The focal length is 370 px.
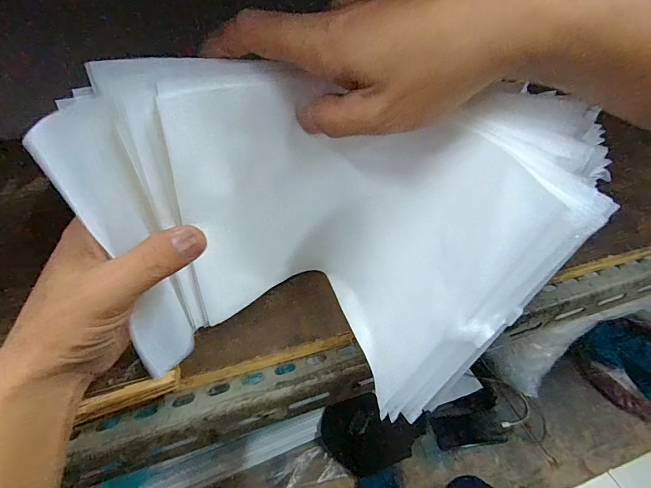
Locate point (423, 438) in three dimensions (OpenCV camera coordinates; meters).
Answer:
(0.228, 0.453, 0.860)

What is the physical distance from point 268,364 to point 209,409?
0.165 feet

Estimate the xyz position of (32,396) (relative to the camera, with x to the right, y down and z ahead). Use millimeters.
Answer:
(-147, 77, 185)

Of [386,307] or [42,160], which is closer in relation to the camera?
[42,160]

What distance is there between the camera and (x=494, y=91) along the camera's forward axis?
17.6 centimetres

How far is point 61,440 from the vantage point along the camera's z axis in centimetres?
20.5

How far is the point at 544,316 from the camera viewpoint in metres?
0.33

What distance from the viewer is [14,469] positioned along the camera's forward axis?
0.18 meters

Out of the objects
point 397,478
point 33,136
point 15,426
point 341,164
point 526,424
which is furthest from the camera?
point 526,424

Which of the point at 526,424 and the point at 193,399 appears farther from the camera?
the point at 526,424

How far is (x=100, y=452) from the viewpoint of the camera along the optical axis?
24.0 cm

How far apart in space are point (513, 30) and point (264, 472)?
2.981 feet

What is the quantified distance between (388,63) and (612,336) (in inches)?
41.87

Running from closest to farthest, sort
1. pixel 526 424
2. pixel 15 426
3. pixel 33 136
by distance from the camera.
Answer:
pixel 33 136
pixel 15 426
pixel 526 424

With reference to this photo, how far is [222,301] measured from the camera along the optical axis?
28.1cm

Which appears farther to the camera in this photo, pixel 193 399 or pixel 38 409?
pixel 193 399

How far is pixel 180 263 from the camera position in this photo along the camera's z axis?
0.634 ft

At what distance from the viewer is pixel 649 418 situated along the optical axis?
35.97 inches

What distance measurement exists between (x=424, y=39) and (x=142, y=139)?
140 millimetres

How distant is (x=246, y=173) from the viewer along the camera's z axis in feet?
0.76

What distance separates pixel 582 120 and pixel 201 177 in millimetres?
205

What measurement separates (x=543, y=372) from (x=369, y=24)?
1014 mm

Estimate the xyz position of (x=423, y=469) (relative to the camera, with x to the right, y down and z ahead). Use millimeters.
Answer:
(217, 501, 818)
